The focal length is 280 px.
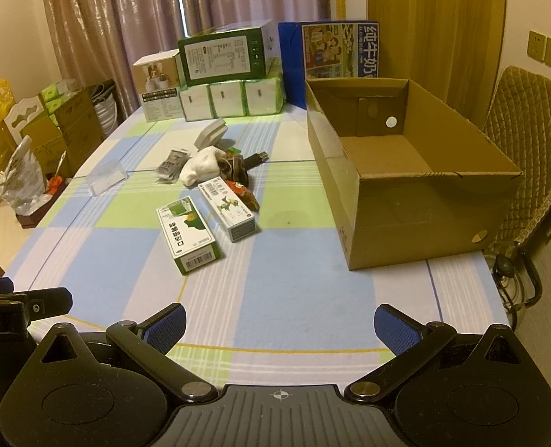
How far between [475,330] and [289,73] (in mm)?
668

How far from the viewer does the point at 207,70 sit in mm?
606

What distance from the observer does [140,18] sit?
124.2cm

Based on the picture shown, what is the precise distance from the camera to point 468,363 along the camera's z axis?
0.057 m

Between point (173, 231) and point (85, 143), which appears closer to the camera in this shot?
point (173, 231)

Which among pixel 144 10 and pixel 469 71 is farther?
pixel 144 10

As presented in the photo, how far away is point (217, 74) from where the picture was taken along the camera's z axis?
613mm

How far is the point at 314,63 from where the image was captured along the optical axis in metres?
0.611

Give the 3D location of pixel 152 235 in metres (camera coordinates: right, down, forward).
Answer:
(-0.184, 0.016, 0.404)

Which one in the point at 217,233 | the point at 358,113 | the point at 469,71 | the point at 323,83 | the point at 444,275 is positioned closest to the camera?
the point at 444,275

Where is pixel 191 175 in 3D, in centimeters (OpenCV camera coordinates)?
(-14.3, -8.2, 47.3)

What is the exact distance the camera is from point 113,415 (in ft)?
0.135

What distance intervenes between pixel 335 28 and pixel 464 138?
1.443ft

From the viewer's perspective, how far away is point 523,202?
581 mm

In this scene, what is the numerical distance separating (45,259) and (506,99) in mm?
1222

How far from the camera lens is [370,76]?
28.35 inches

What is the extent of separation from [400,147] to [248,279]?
1.317 ft

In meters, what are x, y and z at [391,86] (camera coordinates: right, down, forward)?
(0.221, -0.267, 0.481)

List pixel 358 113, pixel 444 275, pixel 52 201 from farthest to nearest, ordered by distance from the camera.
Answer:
pixel 52 201, pixel 358 113, pixel 444 275

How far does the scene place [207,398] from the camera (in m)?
0.054

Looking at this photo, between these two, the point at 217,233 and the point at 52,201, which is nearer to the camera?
the point at 217,233

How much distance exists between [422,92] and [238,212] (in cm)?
39.2

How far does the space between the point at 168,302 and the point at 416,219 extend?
291 millimetres
